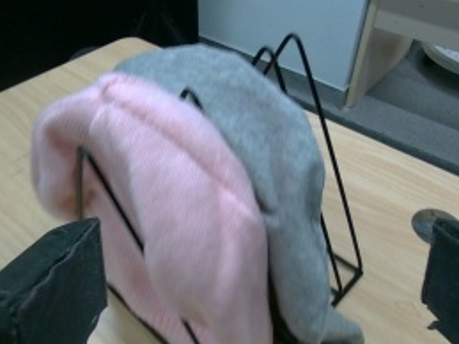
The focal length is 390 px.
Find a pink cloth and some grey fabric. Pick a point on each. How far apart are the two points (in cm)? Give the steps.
Pink cloth: pixel (171, 165), depth ≈ 16.7 cm
Grey fabric: pixel (259, 119), depth ≈ 19.7 cm
Gap across the image ≈ 4.9 cm
Depth gap = 19.7 - 16.7 = 3.0 cm
Distance = √(gap across the image² + depth gap²) = √(4.9² + 3.0²) = 5.7 cm
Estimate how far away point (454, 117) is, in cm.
147.2
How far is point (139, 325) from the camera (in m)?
0.301
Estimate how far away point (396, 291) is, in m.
0.320
